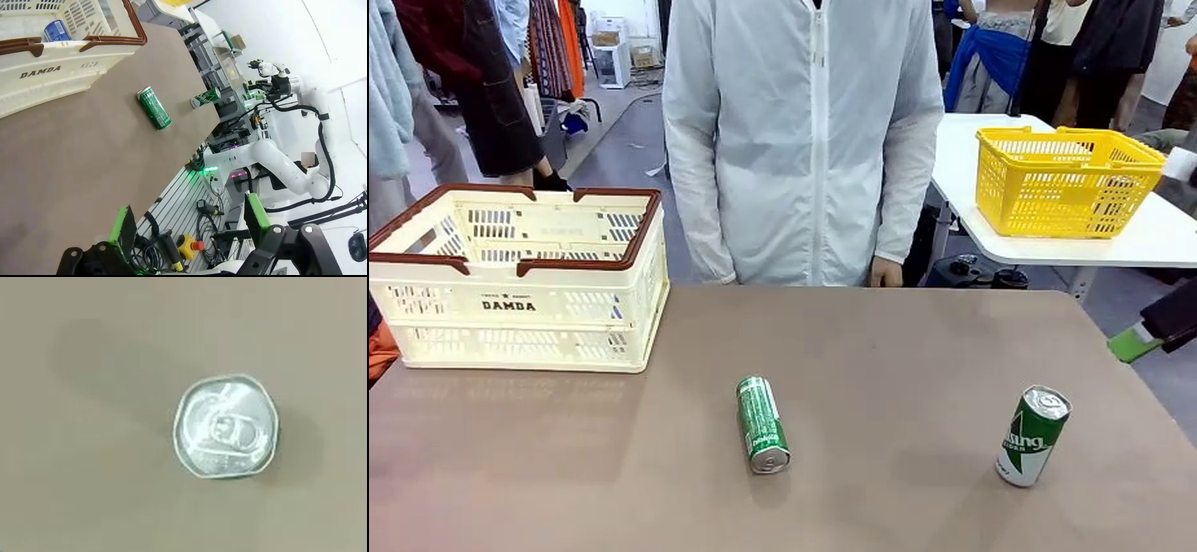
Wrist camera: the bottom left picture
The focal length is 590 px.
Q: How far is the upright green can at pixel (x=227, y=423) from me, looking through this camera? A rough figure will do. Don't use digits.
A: two hundred sixty-three millimetres
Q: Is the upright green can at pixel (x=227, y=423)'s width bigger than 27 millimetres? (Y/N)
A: Y
